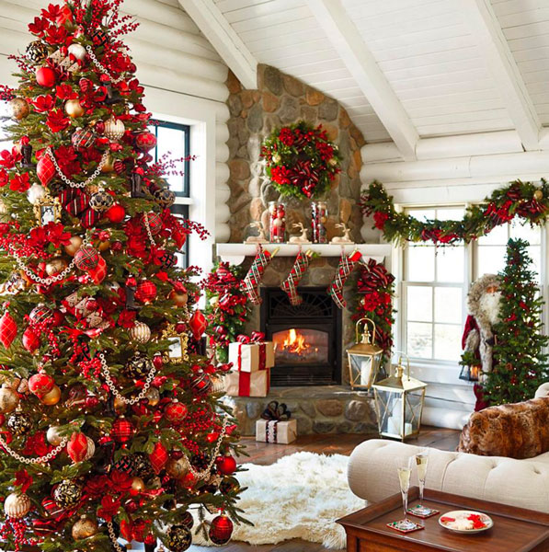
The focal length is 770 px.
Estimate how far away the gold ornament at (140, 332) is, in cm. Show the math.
Opposite edges: (140, 322), (140, 343)
Physical size ≈ 9.5 cm
Size in the image = 343 - 322 = 21 px
Distance from the camera = focal length * physical size / size in the image = 770 * 9.5 / 21 = 348.3 cm
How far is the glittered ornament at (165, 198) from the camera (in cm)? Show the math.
Opposite edges: (154, 198), (175, 198)
Physical size ≈ 9.7 cm
Size in the image = 175 - 154 = 21 px
Distance from the camera = focal length * physical size / size in the image = 770 * 9.7 / 21 = 355.7 cm
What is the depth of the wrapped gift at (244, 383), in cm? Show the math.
Opposite edges: (224, 383), (269, 383)
Physical size ≈ 38.1 cm
Size in the image = 269 - 224 = 45 px
Distance from the camera = focal length * physical size / size in the image = 770 * 38.1 / 45 = 651.9 cm
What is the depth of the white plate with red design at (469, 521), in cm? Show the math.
Opposite edges: (438, 521), (492, 521)
Physical size ≈ 20.5 cm
Size in the image = 492 - 438 = 54 px
Distance from the camera = focal length * physical size / size in the image = 770 * 20.5 / 54 = 292.3 cm
